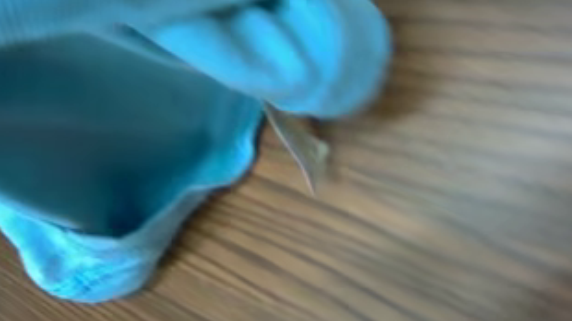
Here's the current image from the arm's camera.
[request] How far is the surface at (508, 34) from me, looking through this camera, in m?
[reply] 0.207 m or so.
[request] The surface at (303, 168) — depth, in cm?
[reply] Estimated at 23.7 cm.
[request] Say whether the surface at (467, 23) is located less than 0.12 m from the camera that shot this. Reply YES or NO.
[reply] NO
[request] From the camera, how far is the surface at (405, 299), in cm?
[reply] Estimated at 21.8 cm.
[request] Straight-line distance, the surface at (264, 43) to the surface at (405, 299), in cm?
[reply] I'd say 11.0 cm.
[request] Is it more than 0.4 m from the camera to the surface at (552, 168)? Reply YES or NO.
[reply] NO
